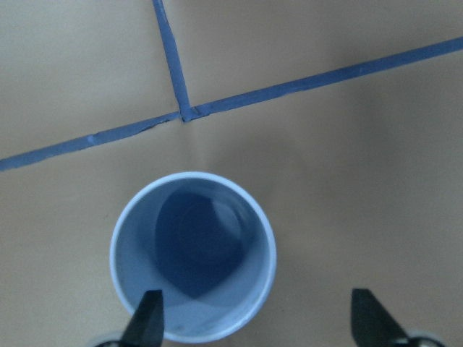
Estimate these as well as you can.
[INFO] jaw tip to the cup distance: 11 centimetres.
